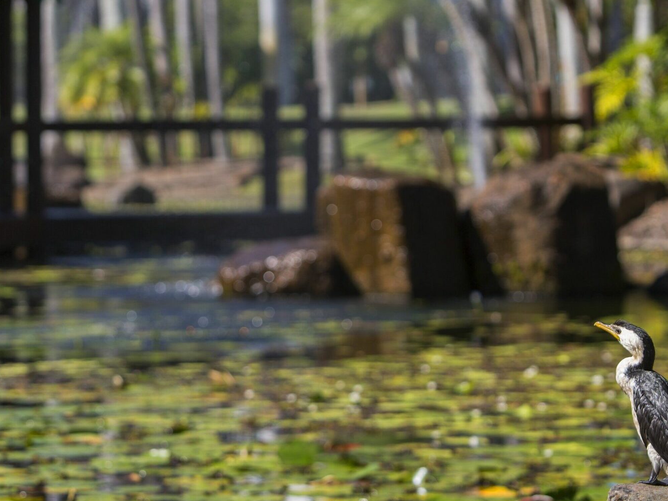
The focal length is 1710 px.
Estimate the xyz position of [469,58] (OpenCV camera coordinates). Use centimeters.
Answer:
(297, -420, 3722)

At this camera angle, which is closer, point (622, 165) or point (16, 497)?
point (16, 497)

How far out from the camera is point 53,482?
6.76 meters

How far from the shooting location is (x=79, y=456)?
7319 millimetres

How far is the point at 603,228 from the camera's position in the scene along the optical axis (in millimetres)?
14240

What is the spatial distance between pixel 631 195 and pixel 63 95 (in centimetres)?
2421

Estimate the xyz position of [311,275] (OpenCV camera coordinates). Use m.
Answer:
(-0.19, 0.20, 14.17)

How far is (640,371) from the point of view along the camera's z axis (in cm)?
415

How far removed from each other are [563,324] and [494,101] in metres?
23.9

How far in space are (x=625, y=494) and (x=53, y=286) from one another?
11.7m

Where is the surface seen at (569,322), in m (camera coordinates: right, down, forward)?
(1.71, 0.52, 12.38)

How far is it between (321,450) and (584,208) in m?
7.38

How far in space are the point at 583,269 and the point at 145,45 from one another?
29.1m

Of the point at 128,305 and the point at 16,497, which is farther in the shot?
the point at 128,305

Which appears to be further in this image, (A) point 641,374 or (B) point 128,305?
(B) point 128,305

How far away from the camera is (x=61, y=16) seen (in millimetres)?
65507

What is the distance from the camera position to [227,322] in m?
12.5

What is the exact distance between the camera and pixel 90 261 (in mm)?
17820

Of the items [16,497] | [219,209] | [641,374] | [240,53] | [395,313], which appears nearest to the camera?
[641,374]

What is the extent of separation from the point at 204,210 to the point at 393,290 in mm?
9711

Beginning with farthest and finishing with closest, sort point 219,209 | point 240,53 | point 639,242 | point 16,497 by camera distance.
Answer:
1. point 240,53
2. point 219,209
3. point 639,242
4. point 16,497

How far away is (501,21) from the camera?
4489cm

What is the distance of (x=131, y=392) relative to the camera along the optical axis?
9164 millimetres
